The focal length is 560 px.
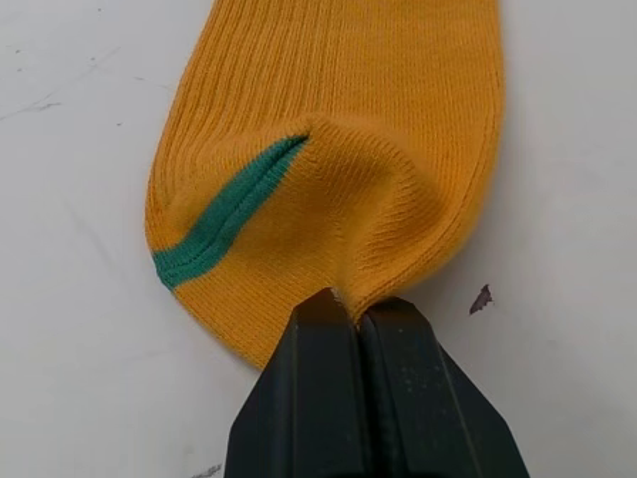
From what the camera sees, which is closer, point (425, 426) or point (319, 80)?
point (425, 426)

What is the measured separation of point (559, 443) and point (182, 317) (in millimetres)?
71

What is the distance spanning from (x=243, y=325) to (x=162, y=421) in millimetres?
22

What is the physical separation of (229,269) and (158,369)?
0.89 inches

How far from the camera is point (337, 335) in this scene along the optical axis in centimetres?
7.6

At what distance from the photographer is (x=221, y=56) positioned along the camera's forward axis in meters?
0.14

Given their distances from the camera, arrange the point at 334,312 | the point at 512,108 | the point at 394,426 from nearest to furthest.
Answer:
the point at 394,426, the point at 334,312, the point at 512,108

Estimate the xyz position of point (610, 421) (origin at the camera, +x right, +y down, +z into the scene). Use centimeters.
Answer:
(5.1, 3.2, 9.7)

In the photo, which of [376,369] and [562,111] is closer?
[376,369]

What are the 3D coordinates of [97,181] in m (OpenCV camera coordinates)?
(-0.050, -0.013, 0.123)

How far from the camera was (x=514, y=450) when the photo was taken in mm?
63

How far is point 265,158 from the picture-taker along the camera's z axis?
0.10 m

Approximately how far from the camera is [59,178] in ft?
0.41

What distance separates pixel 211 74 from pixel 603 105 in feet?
0.30

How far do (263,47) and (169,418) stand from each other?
0.299 ft

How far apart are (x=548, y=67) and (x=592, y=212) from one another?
0.133ft

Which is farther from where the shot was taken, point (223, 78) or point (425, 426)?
point (223, 78)

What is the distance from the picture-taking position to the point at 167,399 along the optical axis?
0.10m

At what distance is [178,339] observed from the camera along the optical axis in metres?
0.10

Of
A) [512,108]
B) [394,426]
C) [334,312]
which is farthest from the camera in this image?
[512,108]

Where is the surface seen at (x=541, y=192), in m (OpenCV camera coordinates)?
(0.047, -0.010, 0.118)

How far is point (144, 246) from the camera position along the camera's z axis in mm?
113

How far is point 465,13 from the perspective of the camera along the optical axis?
14.5 centimetres
